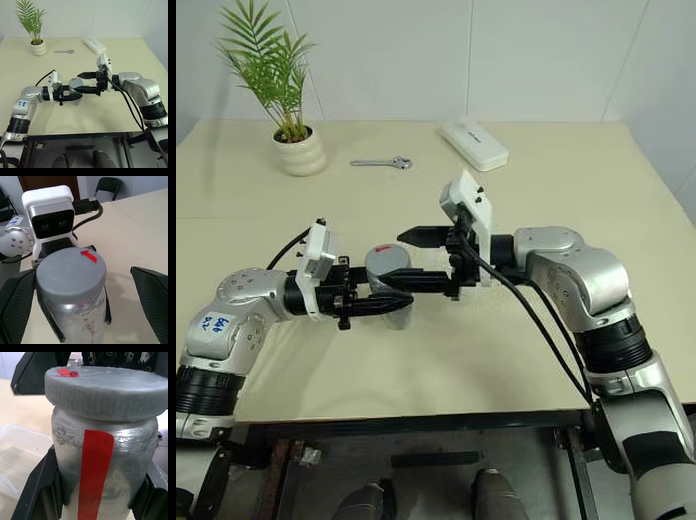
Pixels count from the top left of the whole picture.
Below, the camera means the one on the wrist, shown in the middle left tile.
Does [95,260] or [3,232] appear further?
[3,232]

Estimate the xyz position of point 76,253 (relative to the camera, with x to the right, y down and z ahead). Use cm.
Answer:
(-0.6, -0.5, 10.3)

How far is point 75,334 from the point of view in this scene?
0.316 ft

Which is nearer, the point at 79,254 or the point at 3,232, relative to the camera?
the point at 79,254

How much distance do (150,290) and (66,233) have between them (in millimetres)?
105

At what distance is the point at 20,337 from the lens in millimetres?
68

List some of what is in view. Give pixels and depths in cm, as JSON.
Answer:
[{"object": "lid", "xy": [69, 271], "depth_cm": 9.1}]

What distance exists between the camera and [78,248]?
0.359 ft

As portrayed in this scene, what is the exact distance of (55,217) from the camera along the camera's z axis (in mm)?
123

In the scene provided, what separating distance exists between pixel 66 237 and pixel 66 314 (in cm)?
9.8

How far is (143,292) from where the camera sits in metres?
0.090

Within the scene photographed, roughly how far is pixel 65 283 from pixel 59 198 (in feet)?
0.274

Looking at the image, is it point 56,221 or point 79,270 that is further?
point 56,221

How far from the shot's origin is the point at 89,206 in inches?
6.39

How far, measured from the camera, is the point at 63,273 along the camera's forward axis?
8.9cm

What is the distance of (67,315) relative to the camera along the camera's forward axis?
85mm

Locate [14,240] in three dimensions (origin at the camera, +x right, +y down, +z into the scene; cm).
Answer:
(-11.2, -3.2, 21.2)
